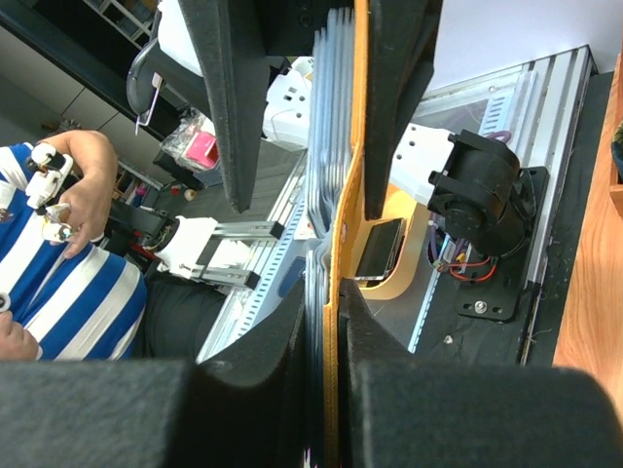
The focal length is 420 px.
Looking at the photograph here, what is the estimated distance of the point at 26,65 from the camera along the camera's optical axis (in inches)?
144.75

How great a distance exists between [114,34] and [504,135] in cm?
429.6

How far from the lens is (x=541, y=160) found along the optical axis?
0.496 metres

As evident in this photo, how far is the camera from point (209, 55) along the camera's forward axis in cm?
12.8

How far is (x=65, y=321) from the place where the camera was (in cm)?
95.1

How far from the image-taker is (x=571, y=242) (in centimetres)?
43.0

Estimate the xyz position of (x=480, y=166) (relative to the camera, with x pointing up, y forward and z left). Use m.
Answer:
(0.063, 0.378, -0.158)

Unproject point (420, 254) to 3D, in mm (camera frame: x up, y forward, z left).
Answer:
(-28, 546, -144)

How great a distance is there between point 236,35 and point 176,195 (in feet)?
14.658

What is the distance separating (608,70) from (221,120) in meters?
0.637

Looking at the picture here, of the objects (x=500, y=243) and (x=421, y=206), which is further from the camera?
(x=421, y=206)

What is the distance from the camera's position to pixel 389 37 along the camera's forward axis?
119 mm

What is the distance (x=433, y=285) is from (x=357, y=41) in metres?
0.430

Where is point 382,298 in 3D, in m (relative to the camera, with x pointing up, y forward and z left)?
(-0.083, 0.536, -0.092)

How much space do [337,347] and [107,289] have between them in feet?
3.449

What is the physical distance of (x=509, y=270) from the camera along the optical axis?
441 mm

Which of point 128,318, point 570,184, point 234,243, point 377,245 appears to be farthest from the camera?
point 128,318

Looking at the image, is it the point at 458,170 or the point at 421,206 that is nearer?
the point at 458,170

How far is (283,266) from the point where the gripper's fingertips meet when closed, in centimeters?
62.2

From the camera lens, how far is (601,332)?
354 millimetres

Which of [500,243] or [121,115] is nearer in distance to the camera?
[500,243]

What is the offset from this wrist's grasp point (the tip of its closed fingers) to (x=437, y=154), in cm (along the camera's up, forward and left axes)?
(9.5, 24.5, -11.5)

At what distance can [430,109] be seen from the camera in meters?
0.712

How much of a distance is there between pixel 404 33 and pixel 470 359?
15.23 inches

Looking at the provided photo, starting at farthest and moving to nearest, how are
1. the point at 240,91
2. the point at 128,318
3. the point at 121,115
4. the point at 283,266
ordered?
the point at 121,115 > the point at 128,318 > the point at 283,266 > the point at 240,91

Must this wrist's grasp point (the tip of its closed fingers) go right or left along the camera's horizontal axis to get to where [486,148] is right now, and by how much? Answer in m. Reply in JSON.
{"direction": "right", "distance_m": 0.159}

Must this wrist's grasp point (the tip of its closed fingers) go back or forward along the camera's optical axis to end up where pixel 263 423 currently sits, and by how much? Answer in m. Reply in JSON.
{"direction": "back", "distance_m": 0.095}
